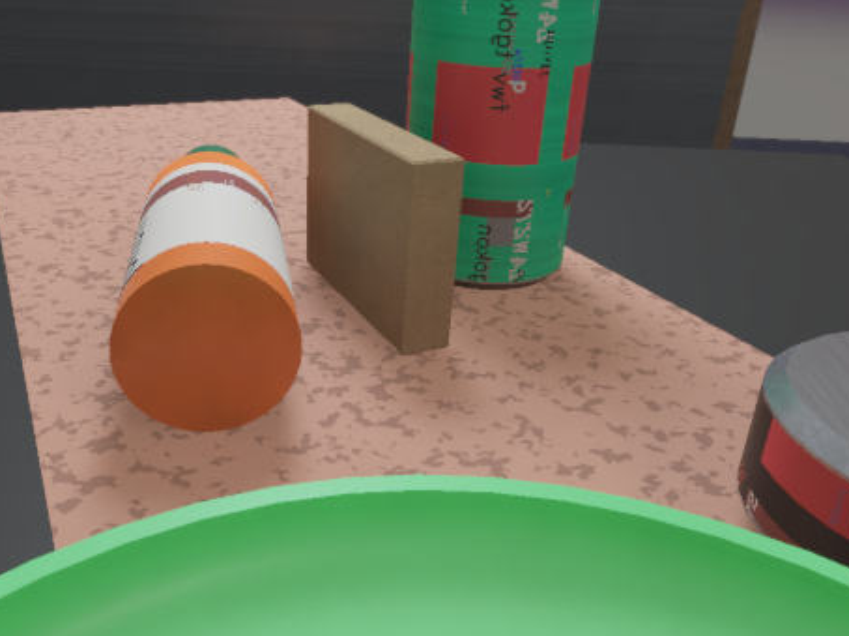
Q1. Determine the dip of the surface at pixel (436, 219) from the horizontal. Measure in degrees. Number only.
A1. 90

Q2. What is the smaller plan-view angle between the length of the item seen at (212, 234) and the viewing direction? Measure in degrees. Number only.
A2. 15

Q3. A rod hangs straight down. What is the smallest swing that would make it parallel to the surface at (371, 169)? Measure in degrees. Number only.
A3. 0

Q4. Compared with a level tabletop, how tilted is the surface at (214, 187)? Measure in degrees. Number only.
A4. 5

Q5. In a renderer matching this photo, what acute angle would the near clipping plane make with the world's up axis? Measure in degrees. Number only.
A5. 26

